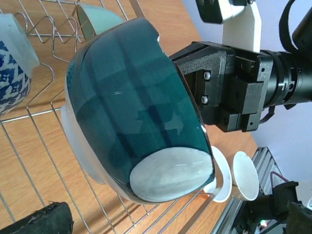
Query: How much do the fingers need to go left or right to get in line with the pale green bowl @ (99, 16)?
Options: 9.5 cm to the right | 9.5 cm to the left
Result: 9.5 cm to the left
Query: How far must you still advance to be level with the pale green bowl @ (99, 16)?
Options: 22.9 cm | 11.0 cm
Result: 22.9 cm
